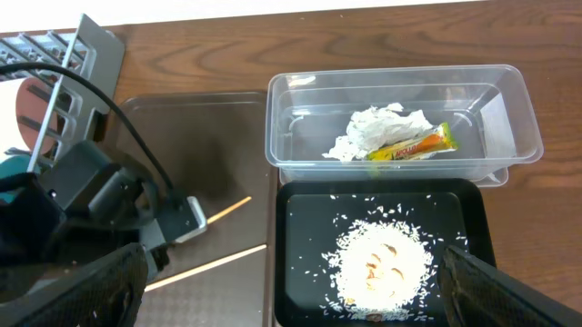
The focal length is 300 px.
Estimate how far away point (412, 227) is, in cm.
40.7
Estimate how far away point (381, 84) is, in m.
0.411
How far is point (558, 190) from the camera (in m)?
0.406
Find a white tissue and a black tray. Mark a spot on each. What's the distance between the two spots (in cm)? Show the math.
White tissue: at (378, 128), depth: about 43.8 cm
Black tray: at (307, 232), depth: about 42.2 cm
Gap in the image plane: about 18.5 cm
Depth gap = 43.8 - 42.2 = 1.6 cm
Straight-line distance = sqrt(gap in the image plane^2 + depth gap^2) = sqrt(18.5^2 + 1.6^2) = 18.6 cm
